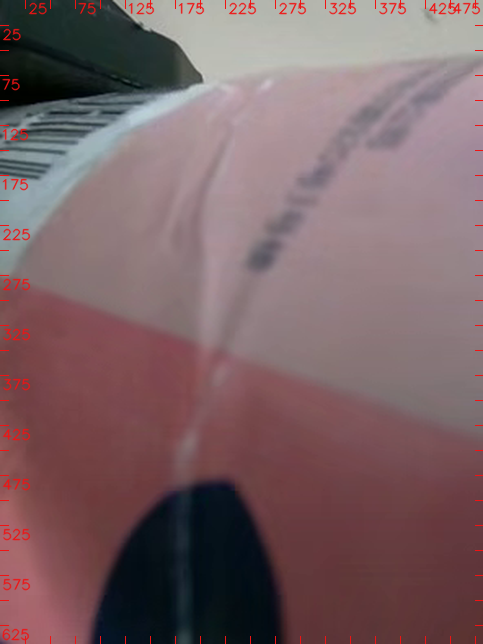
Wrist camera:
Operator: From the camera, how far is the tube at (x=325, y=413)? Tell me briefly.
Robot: Somewhere near 2.3 inches.
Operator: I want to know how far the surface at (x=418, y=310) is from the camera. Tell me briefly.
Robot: 2.3 inches.
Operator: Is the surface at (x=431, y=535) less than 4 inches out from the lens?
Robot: yep
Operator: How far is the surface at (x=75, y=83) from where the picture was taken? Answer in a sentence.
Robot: It's 2.5 inches away.
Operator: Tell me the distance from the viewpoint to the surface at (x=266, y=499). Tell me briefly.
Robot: Looks like 2.2 inches.
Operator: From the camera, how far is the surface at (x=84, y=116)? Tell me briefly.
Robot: Approximately 2.4 inches.
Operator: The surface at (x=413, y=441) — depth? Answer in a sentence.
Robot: It's 2.3 inches away.
